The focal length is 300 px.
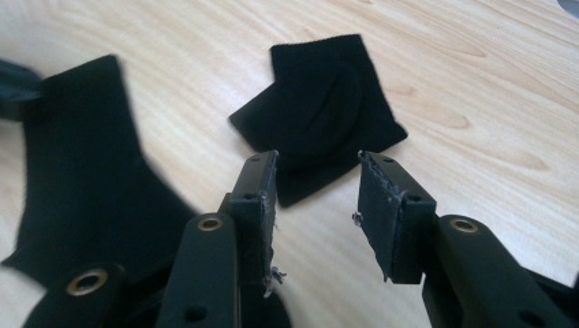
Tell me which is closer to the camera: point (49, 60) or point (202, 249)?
point (202, 249)

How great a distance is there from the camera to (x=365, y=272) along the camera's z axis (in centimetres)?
16.2

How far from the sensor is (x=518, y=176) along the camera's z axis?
18.3 cm

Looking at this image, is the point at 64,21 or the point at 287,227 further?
the point at 64,21

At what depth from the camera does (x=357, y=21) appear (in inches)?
9.54

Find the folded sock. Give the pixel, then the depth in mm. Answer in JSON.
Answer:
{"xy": [321, 112], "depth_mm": 204}

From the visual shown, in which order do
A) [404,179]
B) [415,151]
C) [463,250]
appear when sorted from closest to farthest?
[463,250] → [404,179] → [415,151]

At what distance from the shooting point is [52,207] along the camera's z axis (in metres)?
0.181

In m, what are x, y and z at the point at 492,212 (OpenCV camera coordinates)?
(0.120, 0.029, 0.174)

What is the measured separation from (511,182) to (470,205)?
32 millimetres

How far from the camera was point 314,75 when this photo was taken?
0.710ft

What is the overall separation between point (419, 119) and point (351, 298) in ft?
0.408

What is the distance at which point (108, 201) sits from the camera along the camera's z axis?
180 millimetres

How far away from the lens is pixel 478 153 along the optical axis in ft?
0.624

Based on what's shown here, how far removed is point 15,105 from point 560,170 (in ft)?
1.125

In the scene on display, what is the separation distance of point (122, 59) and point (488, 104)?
275mm

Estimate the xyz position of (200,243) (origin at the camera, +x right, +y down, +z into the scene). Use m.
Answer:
(-0.019, 0.017, 0.064)

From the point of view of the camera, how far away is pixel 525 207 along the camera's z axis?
0.573ft
